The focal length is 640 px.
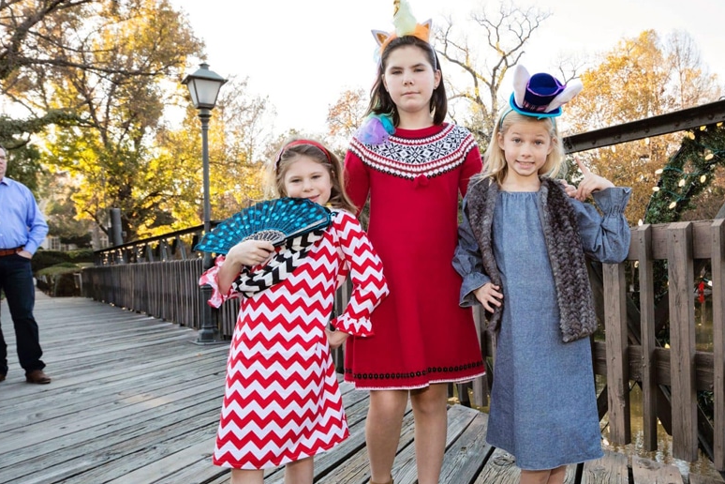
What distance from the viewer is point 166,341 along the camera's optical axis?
7711 mm

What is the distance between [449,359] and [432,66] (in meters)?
1.00

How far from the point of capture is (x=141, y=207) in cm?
2638

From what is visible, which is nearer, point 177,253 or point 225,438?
point 225,438

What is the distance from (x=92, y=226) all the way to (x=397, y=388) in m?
38.4

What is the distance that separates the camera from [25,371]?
5554 millimetres

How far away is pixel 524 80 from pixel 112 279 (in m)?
14.8

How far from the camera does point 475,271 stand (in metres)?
1.99

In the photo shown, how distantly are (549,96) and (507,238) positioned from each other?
44 centimetres

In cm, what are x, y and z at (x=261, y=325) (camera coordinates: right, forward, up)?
(-27, 190, -24)

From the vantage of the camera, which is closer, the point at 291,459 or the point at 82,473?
the point at 291,459

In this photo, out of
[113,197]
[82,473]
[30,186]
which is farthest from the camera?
[113,197]

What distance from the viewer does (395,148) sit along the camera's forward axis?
7.20 feet

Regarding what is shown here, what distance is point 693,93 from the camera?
1001 inches

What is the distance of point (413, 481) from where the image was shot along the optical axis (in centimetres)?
266

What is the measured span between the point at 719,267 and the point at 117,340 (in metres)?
7.31

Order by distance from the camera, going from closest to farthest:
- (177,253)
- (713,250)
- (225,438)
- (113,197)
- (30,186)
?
(225,438) < (713,250) < (177,253) < (30,186) < (113,197)

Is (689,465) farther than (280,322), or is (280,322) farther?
(689,465)

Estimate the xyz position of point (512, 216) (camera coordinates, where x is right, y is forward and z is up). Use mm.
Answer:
(469, 1926, 80)

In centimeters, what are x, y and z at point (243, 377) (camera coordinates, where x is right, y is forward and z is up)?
(-31, 186, -38)

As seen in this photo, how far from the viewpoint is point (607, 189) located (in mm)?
1905

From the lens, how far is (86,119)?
2240 centimetres

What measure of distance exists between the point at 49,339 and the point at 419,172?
7818mm
